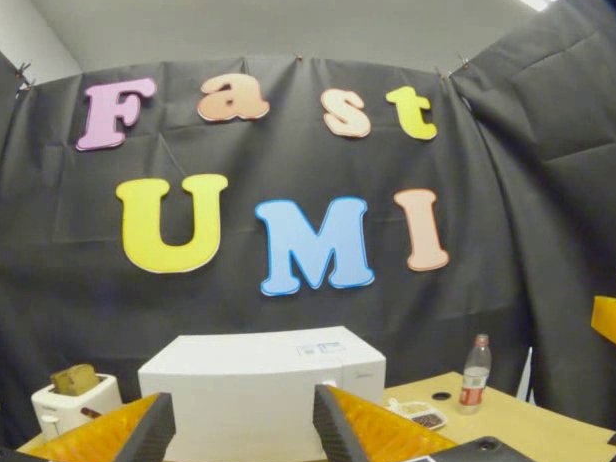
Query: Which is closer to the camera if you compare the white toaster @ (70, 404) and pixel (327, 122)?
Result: white toaster @ (70, 404)
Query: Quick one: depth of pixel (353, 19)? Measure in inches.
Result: 82.3
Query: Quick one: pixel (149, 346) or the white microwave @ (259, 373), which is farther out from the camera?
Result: pixel (149, 346)
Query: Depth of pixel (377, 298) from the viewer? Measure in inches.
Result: 40.6
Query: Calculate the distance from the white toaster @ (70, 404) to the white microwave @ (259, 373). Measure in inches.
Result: 16.0
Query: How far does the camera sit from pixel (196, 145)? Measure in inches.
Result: 40.6
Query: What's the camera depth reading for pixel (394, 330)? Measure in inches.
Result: 39.8
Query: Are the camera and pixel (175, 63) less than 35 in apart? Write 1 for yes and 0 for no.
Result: 0
